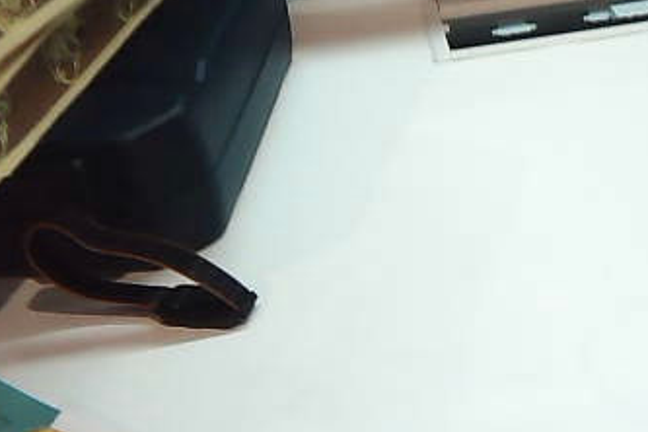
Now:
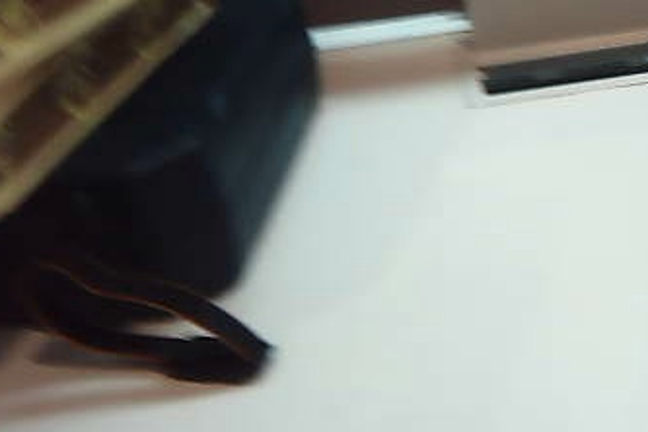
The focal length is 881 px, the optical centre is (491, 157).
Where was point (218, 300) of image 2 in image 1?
[204, 252]
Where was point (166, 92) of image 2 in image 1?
[148, 57]
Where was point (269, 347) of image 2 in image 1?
[253, 295]
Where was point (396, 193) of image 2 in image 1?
[367, 148]
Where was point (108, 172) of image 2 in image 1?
[99, 138]
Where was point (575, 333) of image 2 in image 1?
[529, 282]
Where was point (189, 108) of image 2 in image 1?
[171, 74]
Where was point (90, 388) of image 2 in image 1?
[90, 333]
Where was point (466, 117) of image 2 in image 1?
[434, 72]
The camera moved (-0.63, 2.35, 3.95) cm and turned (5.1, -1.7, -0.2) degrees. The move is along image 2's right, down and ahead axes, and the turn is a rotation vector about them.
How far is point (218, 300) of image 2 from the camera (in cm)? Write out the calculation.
Same point in image 1: (204, 252)
Lens distortion: small
With the camera's turn undone = (204, 252) rotated by (-5.1, 1.7, 0.2) degrees = (229, 330)
Disparity in y = 330 - 300 = 30 px
Pixels from centre = 330 - 157 = 173 px
Depth = (focal length * move down - pixels from centre * move ahead) / disparity = (881 * 2.35 - 173 * 3.95) / 30 = (2070.35 - 683.35) / 30 = 1387 / 30 = 46.2 cm
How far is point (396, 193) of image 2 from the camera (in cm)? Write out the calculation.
Same point in image 1: (367, 148)
Lens distortion: small
With the camera's turn undone = (367, 148) rotated by (-5.1, 1.7, 0.2) degrees = (393, 226)
Disparity in y = 226 - 193 = 33 px
Pixels from centre = 226 - 157 = 69 px
Depth = (focal length * move down - pixels from centre * move ahead) / disparity = (881 * 2.35 - 69 * 3.95) / 33 = (2070.35 - 272.55) / 33 = 1797.8 / 33 = 54.5 cm
